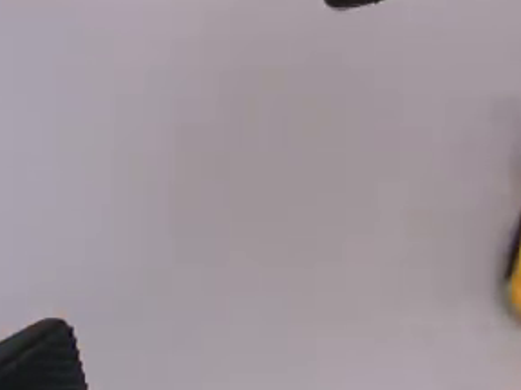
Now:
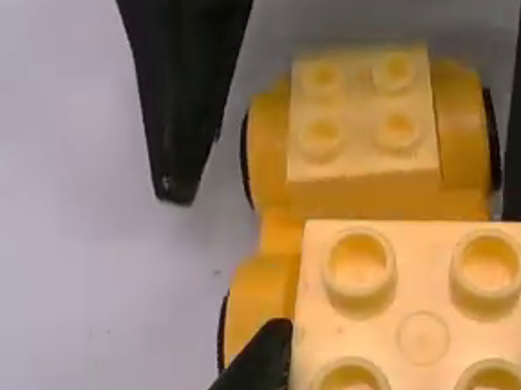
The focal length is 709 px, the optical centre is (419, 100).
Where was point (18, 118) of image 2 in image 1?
[362, 49]
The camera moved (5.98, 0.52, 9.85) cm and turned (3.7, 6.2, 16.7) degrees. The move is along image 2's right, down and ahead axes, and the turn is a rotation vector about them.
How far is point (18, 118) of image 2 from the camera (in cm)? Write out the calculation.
Same point in image 1: (362, 49)
Lens distortion: small
Without the rotation = (362, 49) rotated by (-3.7, -6.2, -16.7) degrees = (279, 124)
Shift in x = 279 - 18 = 261 px
Pixels from centre = 279 - 419 = -140 px
Depth = (focal length * move right - pixels from centre * move ahead) / shift = (709 * 5.98 - (-140) * 9.85) / 261 = (4239.82 - (-1379)) / 261 = 5618.82 / 261 = 21.5 cm
